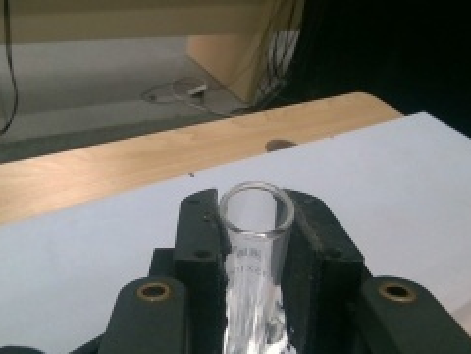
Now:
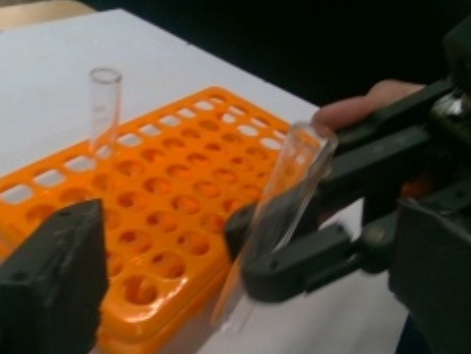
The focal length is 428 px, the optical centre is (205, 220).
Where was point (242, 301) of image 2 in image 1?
out of view
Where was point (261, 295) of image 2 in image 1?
moved
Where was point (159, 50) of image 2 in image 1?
out of view
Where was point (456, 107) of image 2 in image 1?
out of view
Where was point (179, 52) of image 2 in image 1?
out of view
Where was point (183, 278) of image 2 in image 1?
out of view
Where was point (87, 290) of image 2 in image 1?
on the gripper
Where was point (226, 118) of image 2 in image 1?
out of view
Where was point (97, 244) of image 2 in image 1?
on the gripper
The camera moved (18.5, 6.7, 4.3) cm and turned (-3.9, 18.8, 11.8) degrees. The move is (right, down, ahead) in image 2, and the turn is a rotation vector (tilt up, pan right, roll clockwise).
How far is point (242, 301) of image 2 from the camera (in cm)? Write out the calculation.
Same point in image 1: out of view, so can't triangulate
Depth ≈ 16.1 cm
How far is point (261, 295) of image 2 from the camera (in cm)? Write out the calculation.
Same point in image 1: it moved, so can't triangulate
Depth ≈ 14.9 cm
